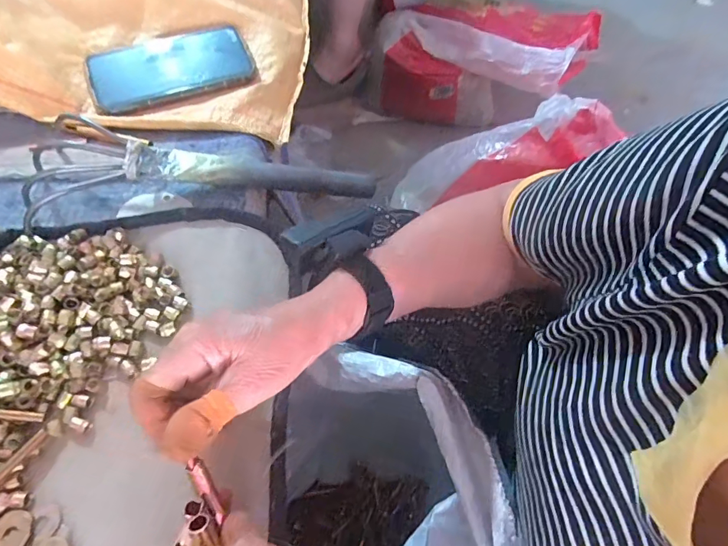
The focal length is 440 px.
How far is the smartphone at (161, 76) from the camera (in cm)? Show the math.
Edge pixels: (89, 88), (248, 49)
True span across the line of sight ≈ 17.0 cm
Apparent span = √((248 - 89)² + (88 - 49)²) = 164 px
Distance from the camera = focal length · true span / apparent span = 440 · 17.0 / 164 = 45.6 cm
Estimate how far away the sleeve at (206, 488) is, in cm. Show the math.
Edge pixels: (191, 459), (221, 526)
True span across the line of sight ≈ 3.9 cm
Apparent span = √((221 - 191)² + (526 - 459)²) = 73 px
Distance from the camera = focal length · true span / apparent span = 440 · 3.9 / 73 = 23.5 cm
